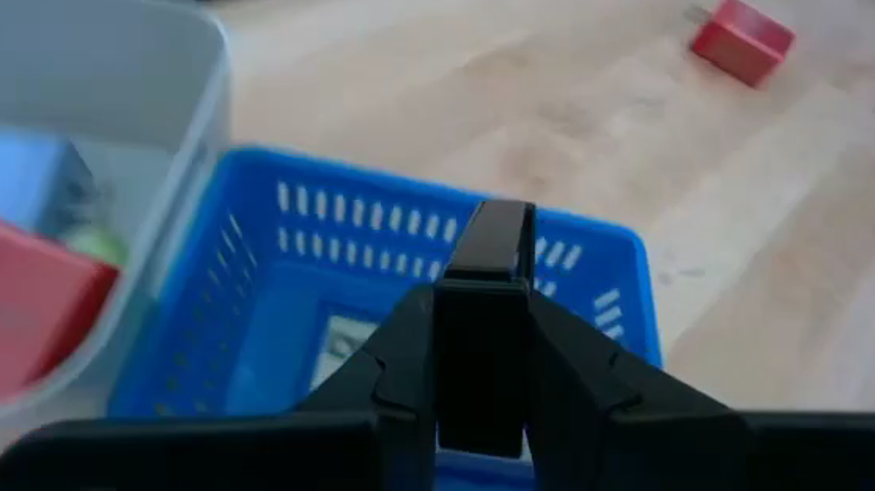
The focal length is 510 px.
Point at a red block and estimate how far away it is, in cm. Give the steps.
Pixel: (742, 41)
Opposite edges: (708, 21), (779, 64)
Apparent size = √((779 − 708)² + (64 − 21)²) = 83 px
Real size ≈ 5.4 cm
Depth = focal length × real size ÷ apparent size = 510 × 5.4 ÷ 83 = 33.2 cm
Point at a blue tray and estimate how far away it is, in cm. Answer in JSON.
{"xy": [321, 233], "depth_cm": 20.3}
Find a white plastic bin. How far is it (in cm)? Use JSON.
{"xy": [63, 52], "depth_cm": 19.3}
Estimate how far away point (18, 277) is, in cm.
13.6
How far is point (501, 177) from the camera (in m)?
0.27
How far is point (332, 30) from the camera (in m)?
0.30
